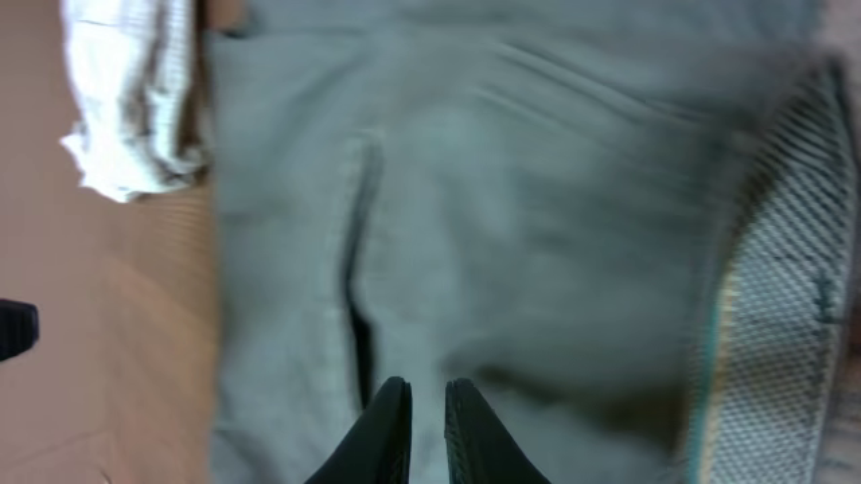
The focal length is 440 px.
To center the gripper's aim on the grey fabric near (545, 143), which vertical direction in the camera picture?
Direction: up.
How far forward along the tool axis does the grey fabric near (545, 143) sit relative to the gripper's fingertips?
Around 6.1 centimetres to go.
Give the horizontal offset in the image from the fingertips to the grey fabric near (545, 143).
It comes to 3.6 centimetres to the right.
